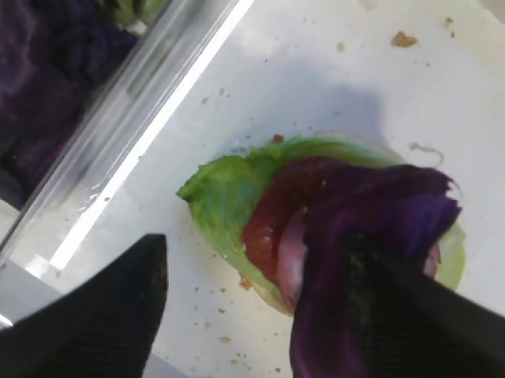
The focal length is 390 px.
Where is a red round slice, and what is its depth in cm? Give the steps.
Location: (301, 179)
Endpoints: (255, 266), (317, 156)
Size in the image = sqrt((317 - 255)**2 + (266 - 156)**2) = 126 px
Actual size ~ 5.3 cm
Depth = focal length * actual size / size in the image = 390 * 5.3 / 126 = 16.4 cm
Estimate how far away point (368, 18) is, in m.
0.169
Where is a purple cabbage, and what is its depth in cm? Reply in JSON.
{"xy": [398, 205], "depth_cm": 11.8}
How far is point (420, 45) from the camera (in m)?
0.172
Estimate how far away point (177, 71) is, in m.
0.175
